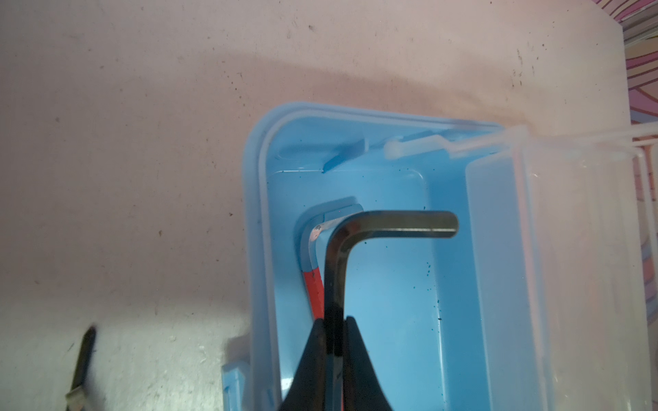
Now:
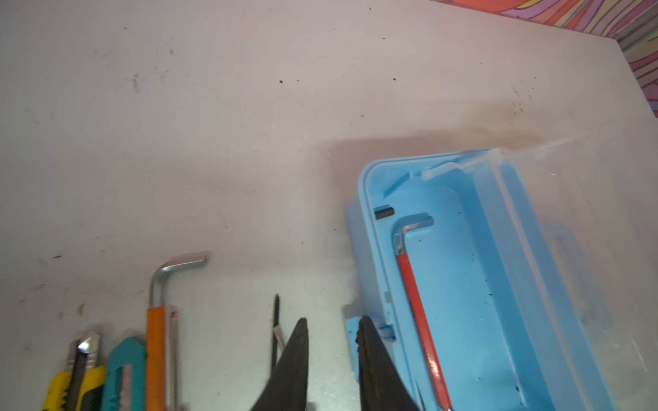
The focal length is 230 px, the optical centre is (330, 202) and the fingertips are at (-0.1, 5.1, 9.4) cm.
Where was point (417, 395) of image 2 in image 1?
out of view
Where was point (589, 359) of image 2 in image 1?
out of view
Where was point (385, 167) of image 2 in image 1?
[321, 120]
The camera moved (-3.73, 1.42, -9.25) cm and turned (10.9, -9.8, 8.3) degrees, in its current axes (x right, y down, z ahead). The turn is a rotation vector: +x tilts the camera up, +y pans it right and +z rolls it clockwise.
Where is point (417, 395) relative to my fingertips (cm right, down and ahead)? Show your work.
In image 1: out of view, so can't triangulate
Depth by eye ≈ 14.1 cm
Right of the camera ≈ 5.3 cm
Down from the camera ≈ 11.1 cm
Offset = (right, down, depth) − fingertips = (5.3, 11.1, 14.1) − (-0.1, 5.1, 9.4) = (5.4, 6.0, 4.7) cm
Between the fingers? no
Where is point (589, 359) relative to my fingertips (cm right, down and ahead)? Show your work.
In image 1: out of view, so can't triangulate
Depth by eye ≈ 17.0 cm
Right of the camera ≈ 19.2 cm
Down from the camera ≈ 10.9 cm
Offset = (right, down, depth) − fingertips = (19.2, 10.9, 17.0) − (-0.1, 5.1, 9.4) = (19.3, 5.8, 7.6) cm
Between the fingers? no
